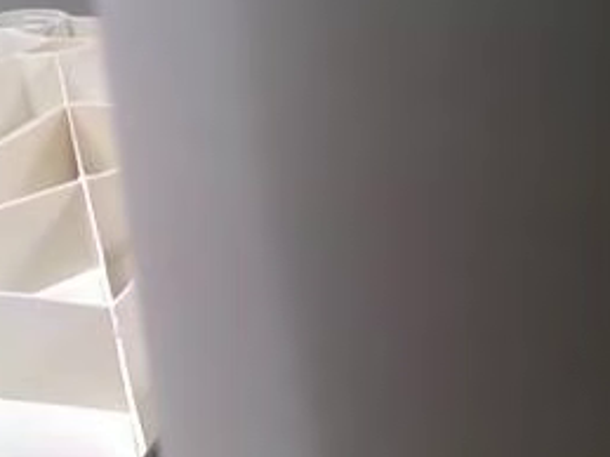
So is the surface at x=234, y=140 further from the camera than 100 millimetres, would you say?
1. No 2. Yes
1
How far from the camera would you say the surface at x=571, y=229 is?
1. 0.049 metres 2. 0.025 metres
1
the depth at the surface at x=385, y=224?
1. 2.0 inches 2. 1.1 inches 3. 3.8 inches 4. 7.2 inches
1
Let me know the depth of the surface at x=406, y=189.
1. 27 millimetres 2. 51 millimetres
2
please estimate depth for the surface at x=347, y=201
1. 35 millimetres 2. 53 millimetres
2
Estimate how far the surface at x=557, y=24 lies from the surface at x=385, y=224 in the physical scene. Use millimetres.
14 millimetres
